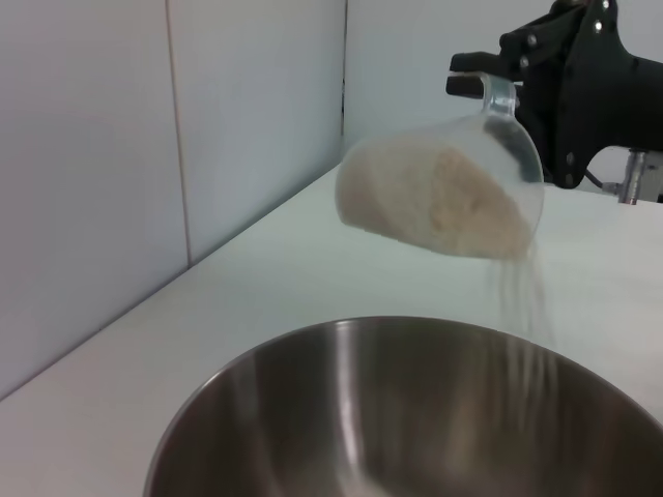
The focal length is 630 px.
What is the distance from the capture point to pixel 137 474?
37.2 cm

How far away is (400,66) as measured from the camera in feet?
2.756

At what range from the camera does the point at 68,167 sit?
1.444ft

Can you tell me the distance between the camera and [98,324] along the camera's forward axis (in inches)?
19.85

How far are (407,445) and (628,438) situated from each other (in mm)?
119

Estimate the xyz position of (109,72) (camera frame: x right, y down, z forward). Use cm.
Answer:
(-15.4, -12.8, 45.7)

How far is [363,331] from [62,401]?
0.216 meters

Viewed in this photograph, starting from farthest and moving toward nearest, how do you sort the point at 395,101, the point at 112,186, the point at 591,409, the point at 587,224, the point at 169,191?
the point at 395,101, the point at 587,224, the point at 169,191, the point at 112,186, the point at 591,409

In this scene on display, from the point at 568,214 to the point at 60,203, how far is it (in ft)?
1.751

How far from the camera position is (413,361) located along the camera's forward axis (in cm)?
36.6

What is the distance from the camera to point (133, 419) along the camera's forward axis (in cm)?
41.2

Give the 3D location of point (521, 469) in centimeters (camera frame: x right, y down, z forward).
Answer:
(10.7, 11.8, 34.5)

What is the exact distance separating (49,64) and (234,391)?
0.812ft

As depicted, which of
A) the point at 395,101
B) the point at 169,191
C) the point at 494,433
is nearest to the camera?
the point at 494,433

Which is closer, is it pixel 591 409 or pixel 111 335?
pixel 591 409

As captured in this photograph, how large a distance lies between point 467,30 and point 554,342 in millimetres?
450

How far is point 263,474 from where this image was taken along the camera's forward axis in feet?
1.089

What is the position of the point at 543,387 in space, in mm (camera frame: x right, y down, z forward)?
(116, 73, 338)

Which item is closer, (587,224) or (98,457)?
(98,457)

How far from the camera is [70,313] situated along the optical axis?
1.551 feet

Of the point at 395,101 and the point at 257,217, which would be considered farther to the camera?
the point at 395,101

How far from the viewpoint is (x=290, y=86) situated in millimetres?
727

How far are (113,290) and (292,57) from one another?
35.2 cm
